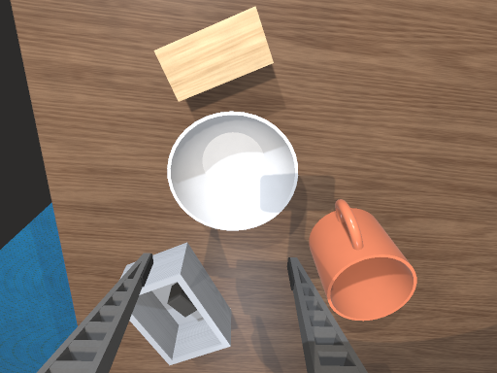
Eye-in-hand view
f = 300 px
(1) What's the camera depth reading for the mug at (363, 279), in cm? Format: JSON
Solution: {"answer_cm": 35.4}
(2) closer to camera: the bowl at (232, 171) or the block at (215, 55)? Format: JSON
Solution: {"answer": "block"}
(3) in the picture how much farther away the bin at (170, 325) is than point (290, 31)
[cm] Format: JSON
Solution: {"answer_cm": 13.6}
(4) Point (197, 274) or point (108, 63): which one is farther away from the camera? Format: JSON
Solution: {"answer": "point (197, 274)"}
(5) Does point (96, 246) sit beyond the 16 cm mark from the camera? Format: JSON
Solution: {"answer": true}
(6) So how far is point (96, 246) from the mug at (363, 279), in cm? Format: JSON
Solution: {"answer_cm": 31.8}
